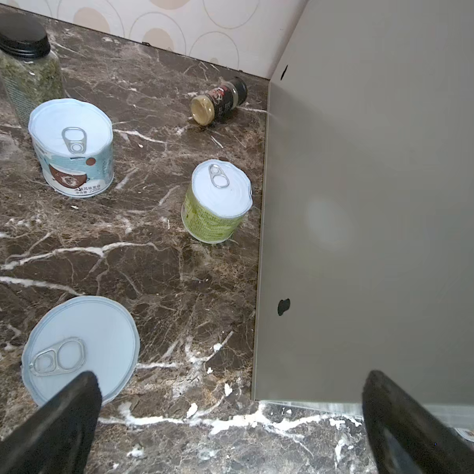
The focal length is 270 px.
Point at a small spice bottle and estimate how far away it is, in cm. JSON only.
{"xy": [26, 61], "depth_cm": 24.9}
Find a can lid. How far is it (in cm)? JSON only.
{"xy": [84, 336], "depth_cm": 19.6}
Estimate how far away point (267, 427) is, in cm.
26.7
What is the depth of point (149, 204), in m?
0.331
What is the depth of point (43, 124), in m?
0.258
